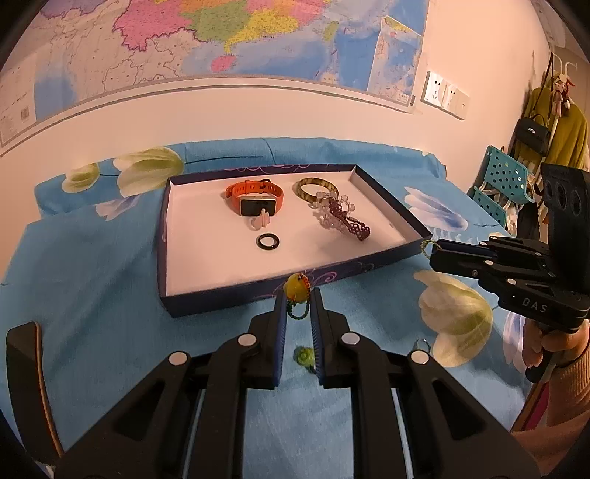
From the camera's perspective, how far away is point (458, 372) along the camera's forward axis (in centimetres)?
14.7

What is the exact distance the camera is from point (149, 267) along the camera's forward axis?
7.40 inches

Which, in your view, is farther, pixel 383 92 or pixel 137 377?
pixel 383 92

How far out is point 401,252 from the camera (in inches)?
9.28

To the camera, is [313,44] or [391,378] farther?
[313,44]

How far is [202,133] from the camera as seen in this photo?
322 mm

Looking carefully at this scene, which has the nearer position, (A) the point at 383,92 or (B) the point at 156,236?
(B) the point at 156,236

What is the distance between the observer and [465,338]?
0.577ft

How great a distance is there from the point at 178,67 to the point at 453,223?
1.725ft

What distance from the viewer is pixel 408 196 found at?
0.379m

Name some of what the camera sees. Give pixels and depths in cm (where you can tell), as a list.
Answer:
- white floor [384, 235]: 28.3 cm
- blue floral cloth [92, 280]

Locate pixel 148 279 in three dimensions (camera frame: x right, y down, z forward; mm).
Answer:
(-139, 40, 178)

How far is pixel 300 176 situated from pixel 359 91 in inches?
9.02

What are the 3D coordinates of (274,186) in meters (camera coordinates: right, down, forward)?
(-0.030, -0.068, 0.298)

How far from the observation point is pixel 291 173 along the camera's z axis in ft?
1.089

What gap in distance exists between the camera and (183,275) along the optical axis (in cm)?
19.0

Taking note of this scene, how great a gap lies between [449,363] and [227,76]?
464 millimetres

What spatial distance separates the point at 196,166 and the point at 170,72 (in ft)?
0.547
